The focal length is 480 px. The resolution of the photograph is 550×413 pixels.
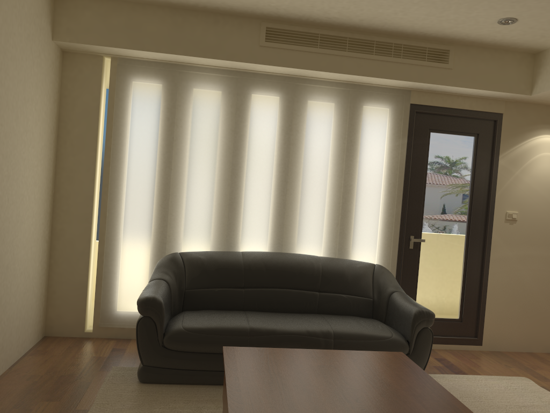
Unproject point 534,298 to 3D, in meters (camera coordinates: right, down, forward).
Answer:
(2.74, 0.97, 5.03)

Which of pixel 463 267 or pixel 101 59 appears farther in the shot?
pixel 463 267

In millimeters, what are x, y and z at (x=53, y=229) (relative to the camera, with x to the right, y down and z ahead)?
(-2021, 208, 4345)

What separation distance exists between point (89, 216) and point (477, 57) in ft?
12.9

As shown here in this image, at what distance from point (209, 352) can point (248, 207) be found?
4.93ft

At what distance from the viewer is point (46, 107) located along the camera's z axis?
400 cm

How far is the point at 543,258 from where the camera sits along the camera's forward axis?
502 cm

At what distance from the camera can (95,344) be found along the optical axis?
4239 mm

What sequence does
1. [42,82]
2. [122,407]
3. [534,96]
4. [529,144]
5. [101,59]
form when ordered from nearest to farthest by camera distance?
1. [122,407]
2. [42,82]
3. [101,59]
4. [534,96]
5. [529,144]

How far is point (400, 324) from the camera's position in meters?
3.93

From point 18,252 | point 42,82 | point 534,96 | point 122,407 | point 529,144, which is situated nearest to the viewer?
point 122,407

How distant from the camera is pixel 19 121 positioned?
346cm

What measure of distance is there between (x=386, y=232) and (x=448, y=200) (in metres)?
0.76

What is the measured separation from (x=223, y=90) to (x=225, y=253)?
1533mm

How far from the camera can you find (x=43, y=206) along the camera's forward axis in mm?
4098

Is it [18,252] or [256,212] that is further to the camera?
[256,212]

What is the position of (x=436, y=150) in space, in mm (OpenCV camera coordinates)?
(1659, -569, 4878)

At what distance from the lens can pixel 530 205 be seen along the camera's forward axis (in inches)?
196

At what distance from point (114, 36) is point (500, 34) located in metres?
3.34

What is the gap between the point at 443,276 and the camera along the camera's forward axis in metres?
4.94

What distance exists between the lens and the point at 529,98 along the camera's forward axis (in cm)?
472

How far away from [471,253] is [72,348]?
3.94 m

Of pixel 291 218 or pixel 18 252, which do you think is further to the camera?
pixel 291 218
